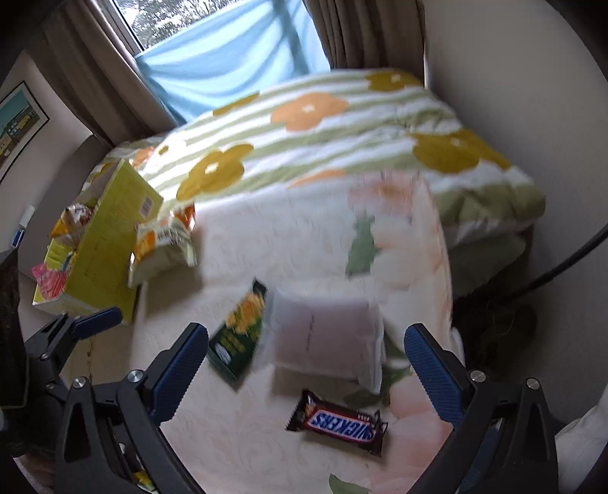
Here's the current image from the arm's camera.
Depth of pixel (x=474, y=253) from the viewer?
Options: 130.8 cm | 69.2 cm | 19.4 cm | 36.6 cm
36.6 cm

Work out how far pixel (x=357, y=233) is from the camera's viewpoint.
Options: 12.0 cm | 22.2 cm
22.2 cm

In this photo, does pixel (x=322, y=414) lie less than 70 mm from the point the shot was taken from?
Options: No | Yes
No

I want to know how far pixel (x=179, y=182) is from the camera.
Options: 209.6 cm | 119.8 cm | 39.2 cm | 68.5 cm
68.5 cm

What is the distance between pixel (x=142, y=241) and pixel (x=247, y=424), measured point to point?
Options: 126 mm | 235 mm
235 mm

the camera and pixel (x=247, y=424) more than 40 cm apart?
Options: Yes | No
No

